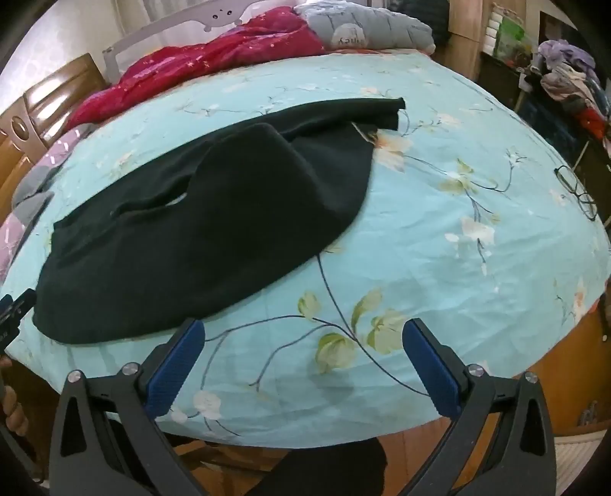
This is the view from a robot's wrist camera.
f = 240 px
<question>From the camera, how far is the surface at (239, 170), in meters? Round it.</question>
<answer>about 0.21 meters</answer>
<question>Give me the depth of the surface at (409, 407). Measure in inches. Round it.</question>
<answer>about 6 inches</answer>
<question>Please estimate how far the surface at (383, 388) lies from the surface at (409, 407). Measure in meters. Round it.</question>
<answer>about 0.03 meters</answer>
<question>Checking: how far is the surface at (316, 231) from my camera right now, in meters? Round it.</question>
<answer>about 0.22 meters</answer>
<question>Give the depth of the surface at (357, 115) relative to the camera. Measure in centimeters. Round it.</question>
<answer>about 31 centimeters</answer>
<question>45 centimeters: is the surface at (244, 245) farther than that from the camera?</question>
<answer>no</answer>
